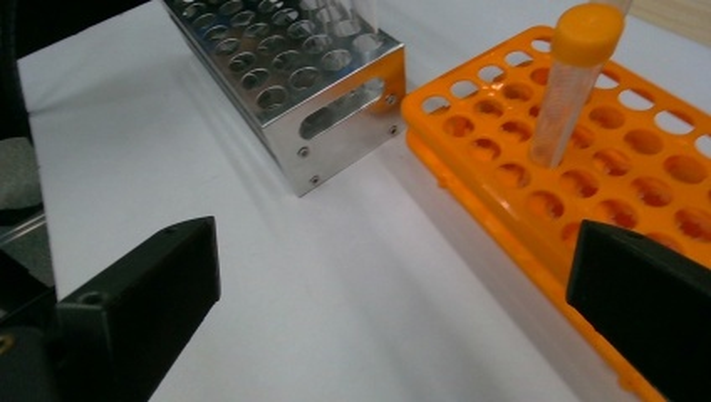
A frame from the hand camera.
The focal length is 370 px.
Need the camera-distance difference: the spot at (327, 322) minus the orange-capped tube at pixel (576, 79). [cm] Number only. -> 7.8
Does the spot at (539, 288) sit beyond the 35 cm mark from the camera? Return a boolean. -> false
Is the spot at (470, 86) in excess of 20 cm from the lens? Return a boolean. -> true
The spot at (332, 270) — depth? [cm] Number only. -> 23.2
distance camera the spot at (235, 17)
[cm] Number only. -> 27.0
For the spot at (27, 298) and the spot at (190, 273), whose distance to the camera is larger? -> spot at (27, 298)
